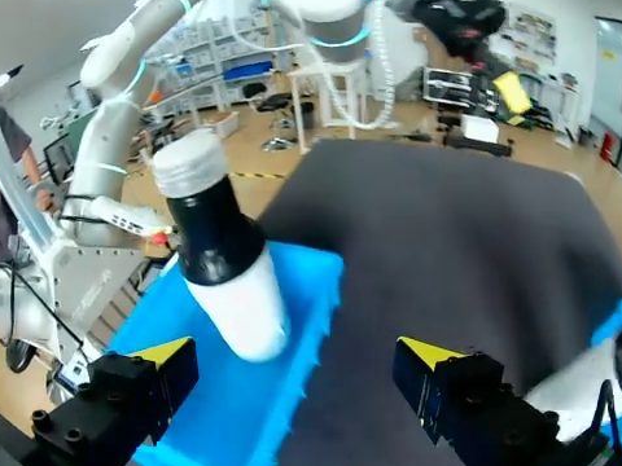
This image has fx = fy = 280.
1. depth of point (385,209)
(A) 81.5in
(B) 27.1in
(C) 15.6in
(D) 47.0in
(C)
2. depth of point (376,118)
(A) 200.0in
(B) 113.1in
(B)
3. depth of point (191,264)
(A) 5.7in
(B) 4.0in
(A)
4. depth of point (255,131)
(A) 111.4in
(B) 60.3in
(A)
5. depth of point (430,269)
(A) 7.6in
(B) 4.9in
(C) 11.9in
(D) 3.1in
(C)
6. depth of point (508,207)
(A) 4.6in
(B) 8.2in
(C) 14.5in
(C)
